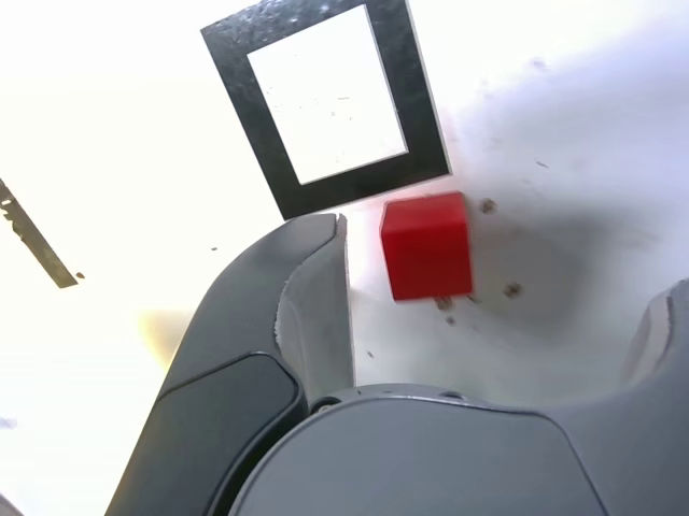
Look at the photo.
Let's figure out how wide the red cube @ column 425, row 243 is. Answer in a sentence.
Measured across, the red cube @ column 425, row 243 comes to 4.0cm.

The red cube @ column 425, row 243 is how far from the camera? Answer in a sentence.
The red cube @ column 425, row 243 lies at roughly 19.5cm from the camera.

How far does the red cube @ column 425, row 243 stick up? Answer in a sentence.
The red cube @ column 425, row 243 stands 4.0cm high.

